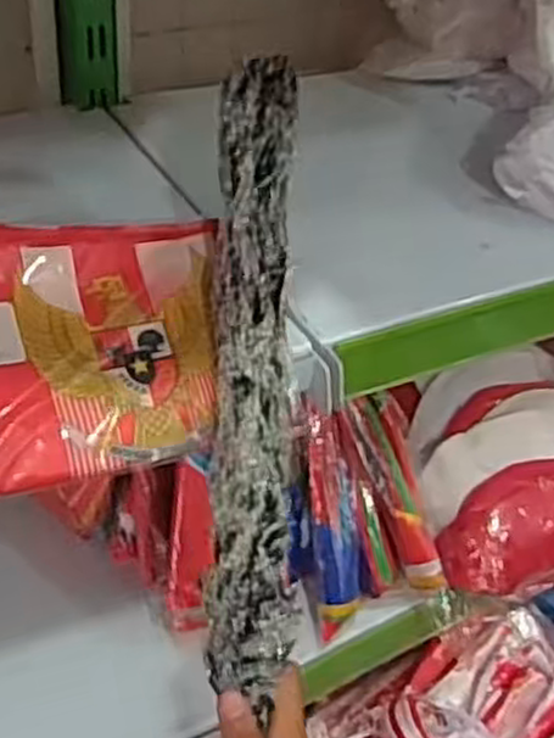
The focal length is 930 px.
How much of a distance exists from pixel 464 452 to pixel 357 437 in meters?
0.11

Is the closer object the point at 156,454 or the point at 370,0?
the point at 156,454

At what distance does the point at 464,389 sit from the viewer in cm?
85.7

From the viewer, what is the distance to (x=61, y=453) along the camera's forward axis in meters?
0.46

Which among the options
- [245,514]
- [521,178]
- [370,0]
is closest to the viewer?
[245,514]

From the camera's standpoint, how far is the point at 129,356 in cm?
49.6

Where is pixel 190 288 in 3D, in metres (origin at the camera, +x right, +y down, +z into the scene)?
(-0.048, -0.046, 0.524)

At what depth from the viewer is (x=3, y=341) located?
18.20 inches

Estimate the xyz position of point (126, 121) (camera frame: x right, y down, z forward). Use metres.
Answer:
(-0.117, -0.193, 0.726)

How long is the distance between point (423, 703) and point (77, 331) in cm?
49.3

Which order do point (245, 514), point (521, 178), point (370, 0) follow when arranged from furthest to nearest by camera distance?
point (370, 0) > point (521, 178) > point (245, 514)

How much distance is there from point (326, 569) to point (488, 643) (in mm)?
263

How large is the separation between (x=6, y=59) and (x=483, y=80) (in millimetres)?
414

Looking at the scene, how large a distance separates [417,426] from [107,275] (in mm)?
406

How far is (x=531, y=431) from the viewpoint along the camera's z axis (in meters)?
0.82

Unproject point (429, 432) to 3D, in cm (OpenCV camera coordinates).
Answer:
(13.7, 5.8, 83.1)

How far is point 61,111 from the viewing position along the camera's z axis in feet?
2.44

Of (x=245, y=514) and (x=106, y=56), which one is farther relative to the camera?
(x=106, y=56)

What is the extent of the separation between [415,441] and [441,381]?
2.70 inches

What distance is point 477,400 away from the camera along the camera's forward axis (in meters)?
0.84

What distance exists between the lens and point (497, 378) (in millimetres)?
889

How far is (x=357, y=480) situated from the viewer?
2.530 feet
